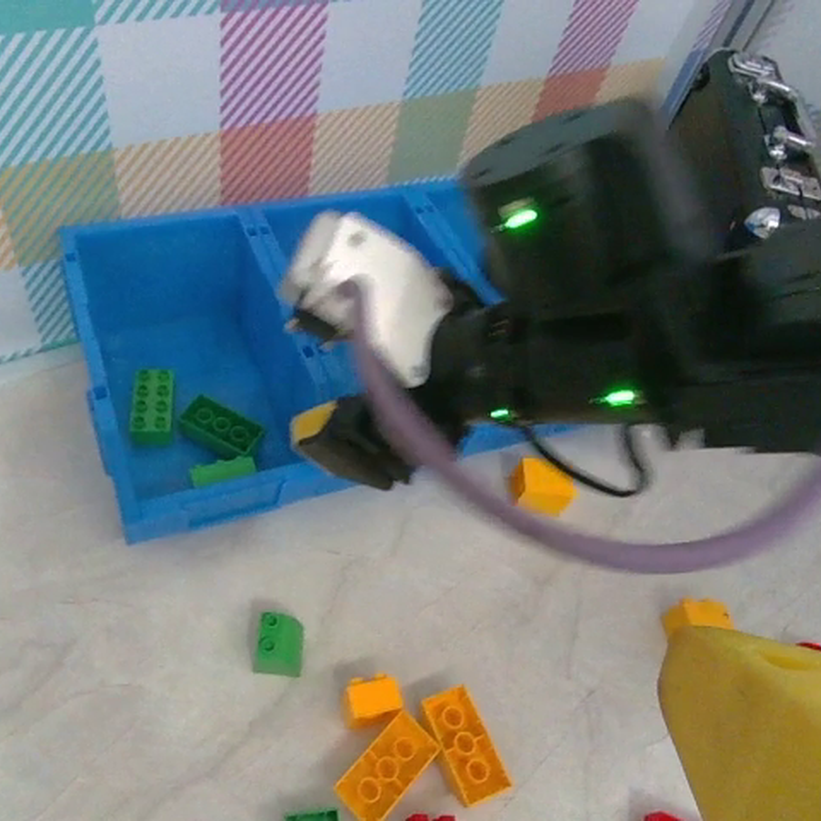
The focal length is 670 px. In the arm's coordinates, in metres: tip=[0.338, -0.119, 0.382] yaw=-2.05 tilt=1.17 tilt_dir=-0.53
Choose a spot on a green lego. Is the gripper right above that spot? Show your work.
Green lego: pixel (277, 642)
Going straight down, the gripper lands: below the image
Error right in the image ≈ 0.013 m
Error up in the image ≈ 0.134 m
Image right, in the arm's axes = (cos(yaw), sin(yaw)) = (cos(-2.05), sin(-2.05)) = (-0.461, -0.887)
Image up, in the arm's axes = (-sin(yaw), cos(yaw)) = (0.887, -0.461)
Move = error right · image right + error up · image up = 0.013 · (-0.461, -0.887) + 0.134 · (0.887, -0.461) = (0.113, -0.073) m
Goal = tip + move = (0.338, -0.119) + (0.113, -0.073) = (0.451, -0.192) m
Length of the move = √(0.113² + (-0.073)²) = 0.135 m
Lined up (within 0.02 m)? 0.135 ≥ 0.02, so no
